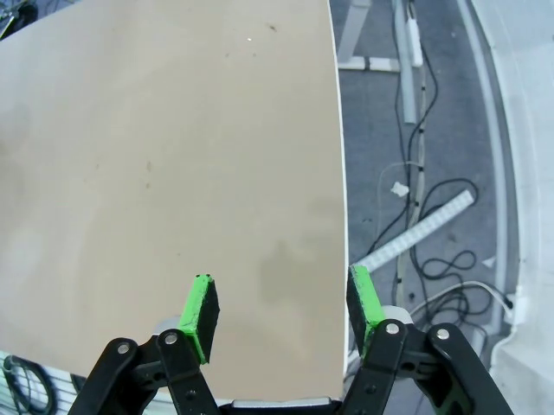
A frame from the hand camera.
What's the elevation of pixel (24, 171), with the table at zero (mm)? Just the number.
0
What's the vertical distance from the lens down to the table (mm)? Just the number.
341
